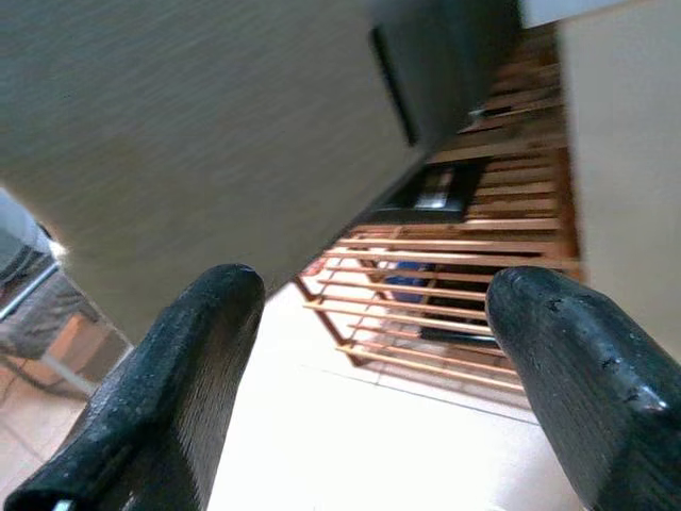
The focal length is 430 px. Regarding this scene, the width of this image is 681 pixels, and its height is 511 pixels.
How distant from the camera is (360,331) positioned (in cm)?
103.0

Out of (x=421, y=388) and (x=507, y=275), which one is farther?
(x=421, y=388)

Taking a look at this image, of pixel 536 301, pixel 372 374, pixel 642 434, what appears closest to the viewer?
pixel 642 434

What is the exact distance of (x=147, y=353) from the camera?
64mm

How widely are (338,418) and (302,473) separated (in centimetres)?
13.2

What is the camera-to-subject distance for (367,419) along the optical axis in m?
0.922

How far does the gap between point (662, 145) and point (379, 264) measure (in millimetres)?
552

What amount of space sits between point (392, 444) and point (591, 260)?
604mm

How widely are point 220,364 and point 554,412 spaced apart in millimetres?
61

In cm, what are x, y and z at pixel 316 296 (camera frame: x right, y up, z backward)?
(-5.6, -10.1, -93.7)

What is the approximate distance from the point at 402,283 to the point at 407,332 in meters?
0.194

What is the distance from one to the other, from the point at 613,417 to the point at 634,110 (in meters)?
0.306

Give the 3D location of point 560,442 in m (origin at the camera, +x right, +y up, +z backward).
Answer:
(0.039, -0.035, -0.077)

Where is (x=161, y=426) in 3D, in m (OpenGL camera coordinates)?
(-0.024, -0.023, -0.057)

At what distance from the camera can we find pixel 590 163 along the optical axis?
0.337 meters

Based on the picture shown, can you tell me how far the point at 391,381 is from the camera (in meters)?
0.966

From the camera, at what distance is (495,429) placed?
79.7cm

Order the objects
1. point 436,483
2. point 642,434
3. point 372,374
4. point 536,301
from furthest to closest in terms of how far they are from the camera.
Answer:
point 372,374, point 436,483, point 536,301, point 642,434

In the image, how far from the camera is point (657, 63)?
26.6 cm

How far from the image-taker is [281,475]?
0.899 metres

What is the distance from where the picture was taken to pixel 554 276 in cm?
8.5

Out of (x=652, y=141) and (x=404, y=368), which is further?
(x=404, y=368)

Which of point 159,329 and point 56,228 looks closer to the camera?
point 159,329
